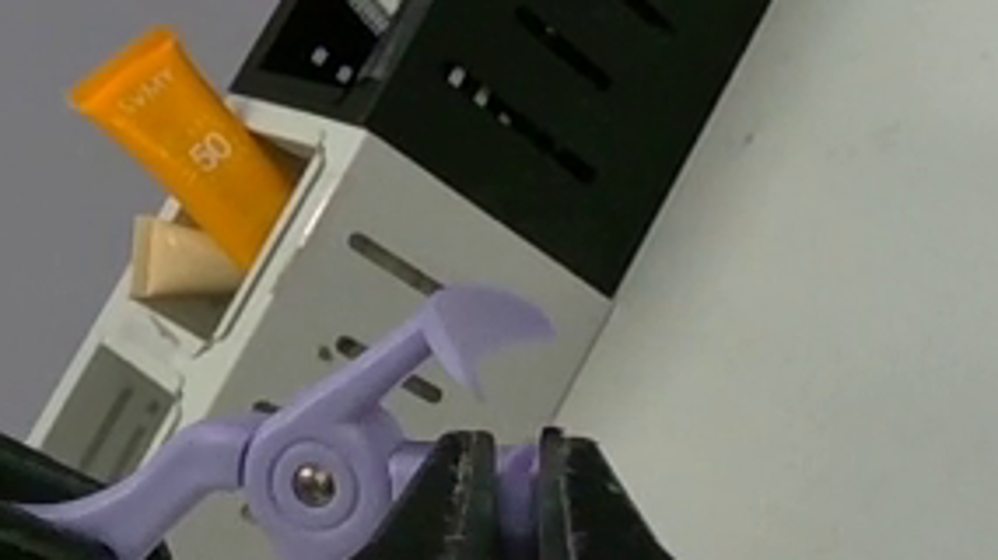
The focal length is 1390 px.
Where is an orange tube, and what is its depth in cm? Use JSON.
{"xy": [145, 99], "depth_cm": 48.1}
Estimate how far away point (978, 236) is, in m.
0.415
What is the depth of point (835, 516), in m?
0.405
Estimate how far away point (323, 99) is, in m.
0.464
